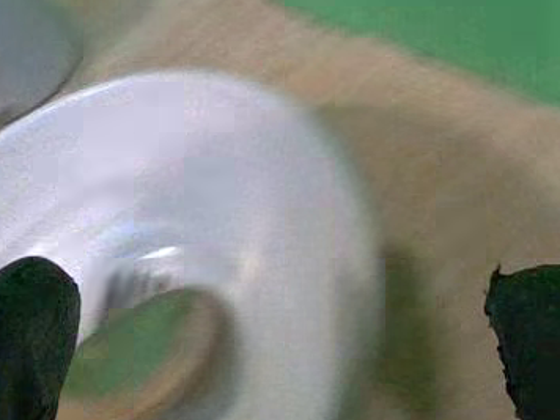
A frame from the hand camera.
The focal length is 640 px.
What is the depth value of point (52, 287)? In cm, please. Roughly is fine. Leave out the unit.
9
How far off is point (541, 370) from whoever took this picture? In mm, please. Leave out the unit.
86
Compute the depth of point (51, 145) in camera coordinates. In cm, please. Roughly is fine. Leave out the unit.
21
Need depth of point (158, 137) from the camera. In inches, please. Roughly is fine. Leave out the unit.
8
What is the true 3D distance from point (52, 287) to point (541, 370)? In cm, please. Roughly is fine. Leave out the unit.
7
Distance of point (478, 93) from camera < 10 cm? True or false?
false
